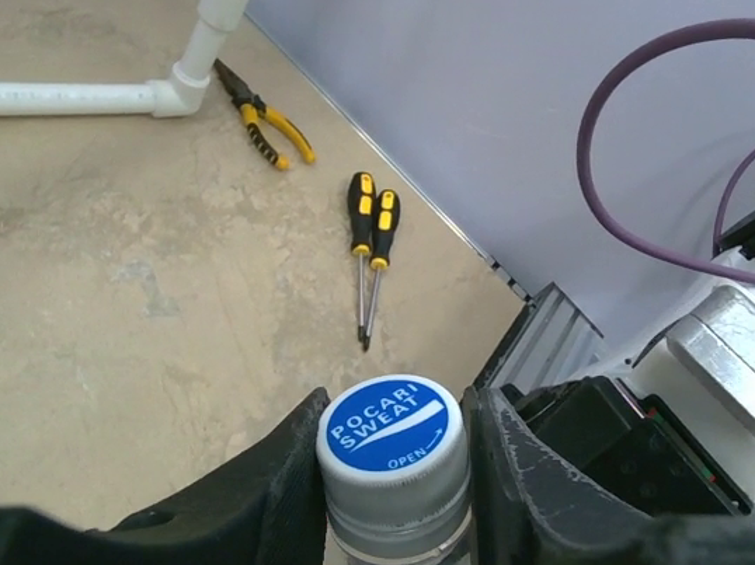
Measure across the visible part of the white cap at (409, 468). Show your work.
Real span ≈ 2.8 cm
Edges: (325, 483), (466, 459)
Span in the image = √((466 − 325)² + (483 − 459)²) = 143 px
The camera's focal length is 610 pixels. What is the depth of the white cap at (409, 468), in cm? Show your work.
Depth = focal length × real span / span in the image = 610 × 2.8 / 143 = 11.9 cm
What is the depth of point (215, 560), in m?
0.060
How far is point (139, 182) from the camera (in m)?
0.526
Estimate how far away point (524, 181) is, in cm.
74.0
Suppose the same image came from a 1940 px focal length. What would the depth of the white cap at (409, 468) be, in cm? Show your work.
Depth = focal length × real span / span in the image = 1940 × 2.8 / 143 = 38.0 cm
